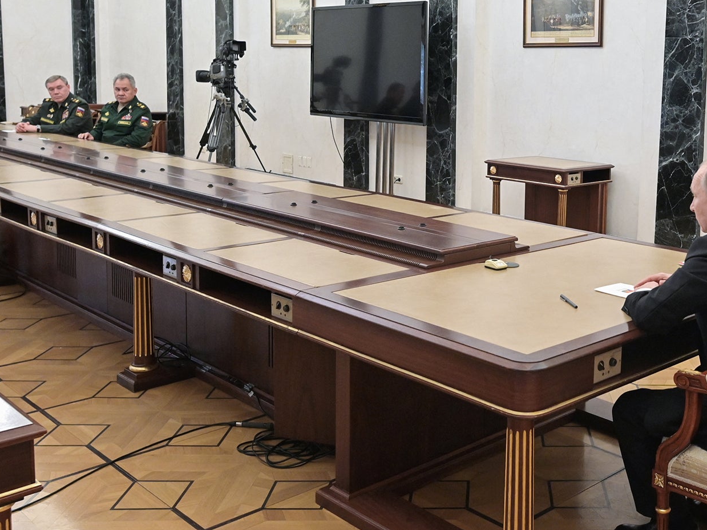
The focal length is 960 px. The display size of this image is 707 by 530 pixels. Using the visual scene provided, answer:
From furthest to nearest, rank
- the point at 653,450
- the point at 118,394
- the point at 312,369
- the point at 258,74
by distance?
the point at 258,74 → the point at 118,394 → the point at 312,369 → the point at 653,450

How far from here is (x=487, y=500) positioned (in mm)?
3020

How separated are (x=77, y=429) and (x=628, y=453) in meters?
2.06

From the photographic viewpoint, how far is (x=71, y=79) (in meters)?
11.3

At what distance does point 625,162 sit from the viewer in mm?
6278

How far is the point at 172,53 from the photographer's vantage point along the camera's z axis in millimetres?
10180

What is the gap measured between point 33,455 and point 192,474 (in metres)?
1.63

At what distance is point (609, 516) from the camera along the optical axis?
2.90m

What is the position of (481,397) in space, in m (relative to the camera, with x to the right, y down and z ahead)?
(0.30, 0.31, 2.22)

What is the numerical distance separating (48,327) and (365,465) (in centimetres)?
264

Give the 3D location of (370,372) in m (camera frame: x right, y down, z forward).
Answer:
(0.05, 0.32, 2.91)

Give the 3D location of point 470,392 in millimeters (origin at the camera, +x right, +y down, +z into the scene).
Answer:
(274, 299, 2245)

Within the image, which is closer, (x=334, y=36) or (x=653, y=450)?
(x=653, y=450)

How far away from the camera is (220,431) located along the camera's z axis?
362 centimetres

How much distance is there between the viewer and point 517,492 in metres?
2.33

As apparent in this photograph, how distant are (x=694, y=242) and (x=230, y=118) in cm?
713

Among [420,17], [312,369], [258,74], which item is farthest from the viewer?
[258,74]

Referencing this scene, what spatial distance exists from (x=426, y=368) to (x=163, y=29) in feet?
28.6

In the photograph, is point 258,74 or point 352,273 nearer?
point 352,273

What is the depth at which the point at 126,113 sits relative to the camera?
7789 millimetres

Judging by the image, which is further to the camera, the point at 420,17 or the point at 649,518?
the point at 420,17

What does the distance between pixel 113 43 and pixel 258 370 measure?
832 centimetres

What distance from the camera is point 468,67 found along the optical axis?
7.15 m
